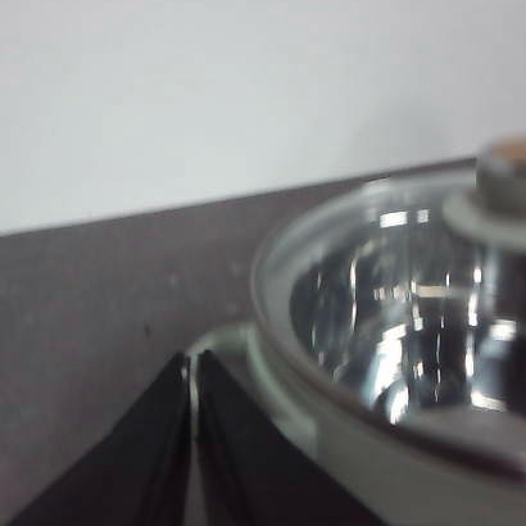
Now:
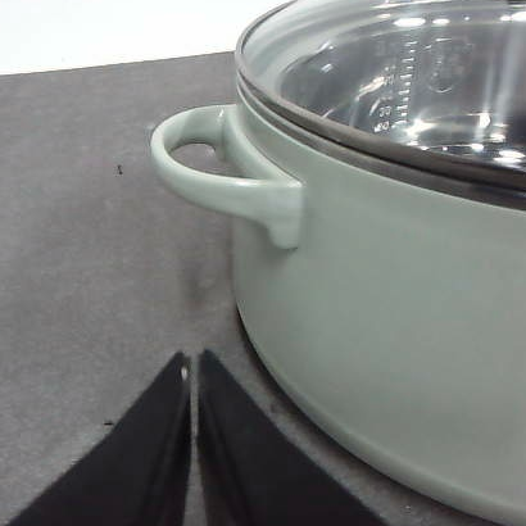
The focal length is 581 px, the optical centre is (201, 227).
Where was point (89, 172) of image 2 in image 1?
[118, 333]
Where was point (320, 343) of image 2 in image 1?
out of view
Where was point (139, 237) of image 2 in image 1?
hidden
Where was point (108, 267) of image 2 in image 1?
hidden
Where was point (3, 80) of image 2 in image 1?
[34, 234]
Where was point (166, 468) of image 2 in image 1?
on the gripper
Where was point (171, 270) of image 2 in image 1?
hidden
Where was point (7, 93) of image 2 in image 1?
[39, 247]
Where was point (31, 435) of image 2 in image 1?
out of view
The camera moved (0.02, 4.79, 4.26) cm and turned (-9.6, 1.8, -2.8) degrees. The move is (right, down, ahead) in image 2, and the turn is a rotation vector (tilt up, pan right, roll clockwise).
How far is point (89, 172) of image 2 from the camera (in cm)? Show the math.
Match in image 1: (118, 333)
Lens distortion: small
Without the rotation = (118, 333) rotated by (9.6, -1.8, 2.8) degrees = (98, 230)
Shift in y = 230 − 172 = 58 px
Pixels from centre = 230 − 227 = 3 px
Depth = (focal length × move down − pixels from centre × move ahead) / shift = (581 × 4.79 − 3 × 4.26) / 58 = (2782.99 − 12.78) / 58 = 2770.21 / 58 = 47.8 cm
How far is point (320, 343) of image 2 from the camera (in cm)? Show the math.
Match in image 1: out of view, so can't triangulate
Estimated depth ≈ 20.0 cm
